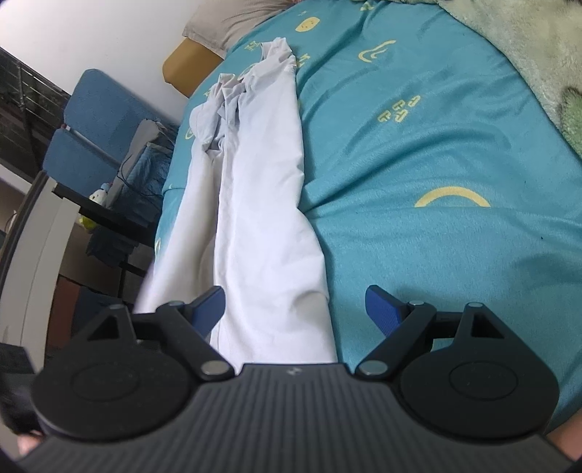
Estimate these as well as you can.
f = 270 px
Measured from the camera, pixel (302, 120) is 32.7 centimetres away.
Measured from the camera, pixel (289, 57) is 44.6 centimetres away.
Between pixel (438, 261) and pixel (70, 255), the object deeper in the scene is pixel (70, 255).
